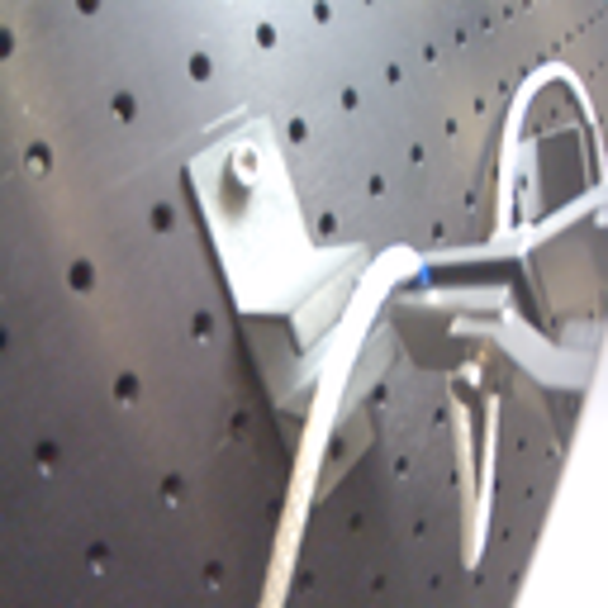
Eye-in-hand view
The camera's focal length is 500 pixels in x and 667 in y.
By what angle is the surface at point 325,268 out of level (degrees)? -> 89 deg
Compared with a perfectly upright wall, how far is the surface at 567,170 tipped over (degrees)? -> 2 deg
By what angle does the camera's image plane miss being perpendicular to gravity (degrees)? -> 35 deg
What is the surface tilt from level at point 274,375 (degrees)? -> 2 deg
